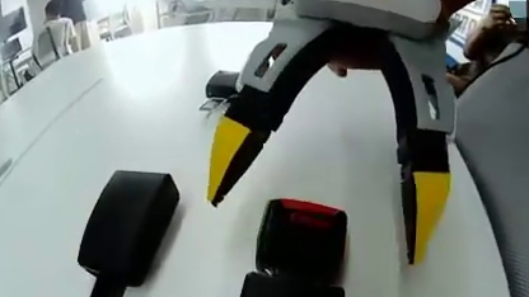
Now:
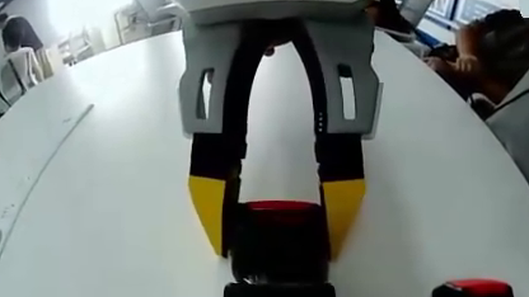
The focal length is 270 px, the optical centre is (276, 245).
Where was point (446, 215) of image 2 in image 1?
[329, 163]
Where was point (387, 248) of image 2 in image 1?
[251, 175]
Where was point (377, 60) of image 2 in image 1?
hidden
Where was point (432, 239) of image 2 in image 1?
[301, 176]
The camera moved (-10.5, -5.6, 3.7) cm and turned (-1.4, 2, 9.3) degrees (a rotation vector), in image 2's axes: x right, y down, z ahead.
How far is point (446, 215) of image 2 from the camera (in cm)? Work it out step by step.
Match in image 1: (329, 163)
Lens distortion: too large to triangulate
Estimated depth: about 17.6 cm
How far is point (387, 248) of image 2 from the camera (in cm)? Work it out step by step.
Match in image 1: (251, 175)
Lens distortion: too large to triangulate
Estimated depth: about 16.1 cm
